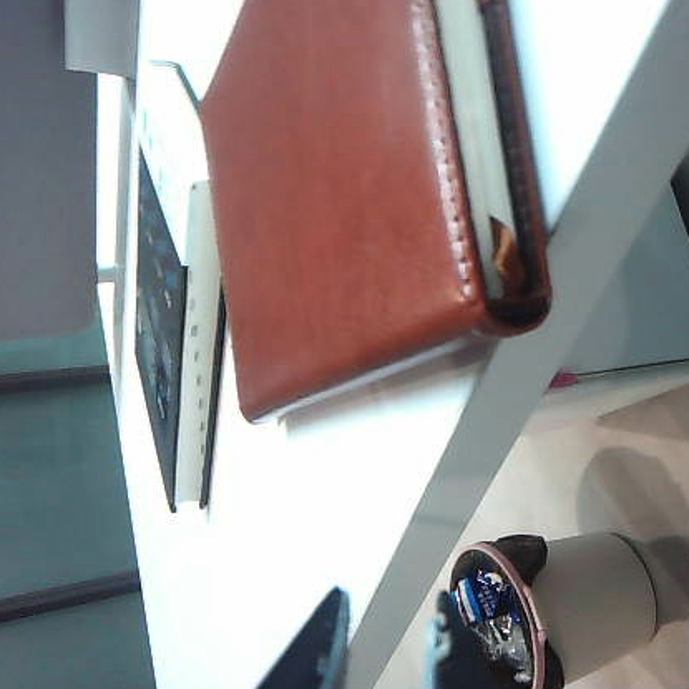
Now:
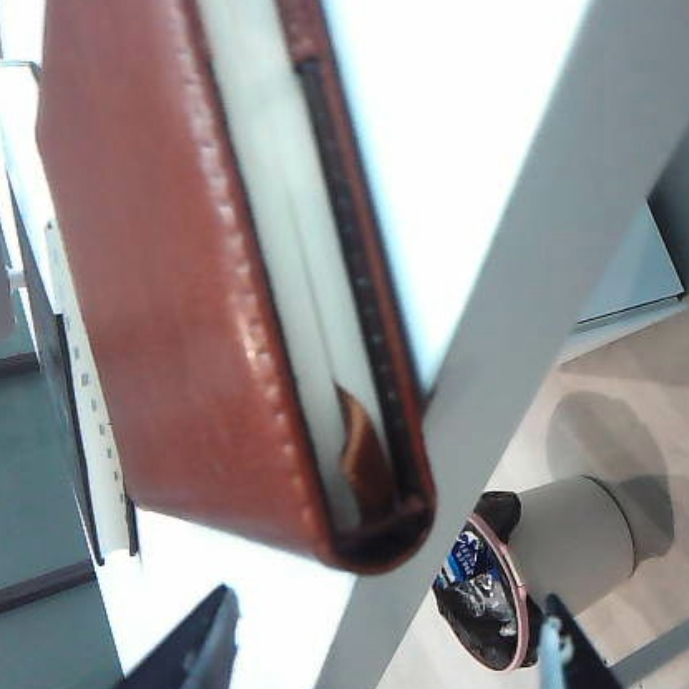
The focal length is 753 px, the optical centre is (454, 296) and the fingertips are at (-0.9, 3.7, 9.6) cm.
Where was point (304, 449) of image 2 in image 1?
[471, 239]
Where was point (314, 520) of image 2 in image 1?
[471, 286]
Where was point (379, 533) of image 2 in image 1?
[517, 306]
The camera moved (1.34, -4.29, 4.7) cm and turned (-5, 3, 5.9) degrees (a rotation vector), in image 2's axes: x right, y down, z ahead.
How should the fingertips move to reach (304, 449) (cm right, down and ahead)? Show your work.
In image 1: (471, 239)
Lens distortion: small
With the camera's turn undone = (471, 239) rotated by (5, -3, -5.9) degrees = (422, 173)
Parallax in y = 173 - 449 = -276 px
Pixels from centre = 173 - 296 = -123 px
Depth = (focal length * move down - pixels from centre * move ahead) / parallax = (753 * (-4.29) - (-123) * 4.7) / (-276) = (-3230.37 - (-578.1)) / (-276) = -2652.27 / (-276) = 9.6 cm
Right of the camera = (x - centre x) * depth / focal length = (304 - 454) * 9.6 / 753 = -1.9 cm
Down from the camera = (y - centre y) * depth / focal length = (449 - 296) * 9.6 / 753 = 2.0 cm
Offset = (right, down, depth) - fingertips = (-1.9, 2.0, 9.6) - (-0.9, 3.7, 9.6) = (-1.0, -1.7, 0.0) cm
Would the fingertips close on that exact spot? maybe
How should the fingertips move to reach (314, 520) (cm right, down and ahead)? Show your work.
In image 1: (471, 286)
Lens distortion: small
With the camera's turn undone = (471, 286) rotated by (5, -3, -5.9) degrees = (427, 220)
Parallax in y = 220 - 520 = -300 px
Pixels from centre = 220 - 296 = -76 px
Depth = (focal length * move down - pixels from centre * move ahead) / parallax = (753 * (-4.29) - (-76) * 4.7) / (-300) = (-3230.37 - (-357.2)) / (-300) = -2873.17 / (-300) = 9.6 cm
Right of the camera = (x - centre x) * depth / focal length = (314 - 454) * 9.6 / 753 = -1.8 cm
Down from the camera = (y - centre y) * depth / focal length = (520 - 296) * 9.6 / 753 = 2.9 cm
Offset = (right, down, depth) - fingertips = (-1.8, 2.9, 9.6) - (-0.9, 3.7, 9.6) = (-0.9, -0.8, 0.0) cm
Would the fingertips close on that exact spot? yes
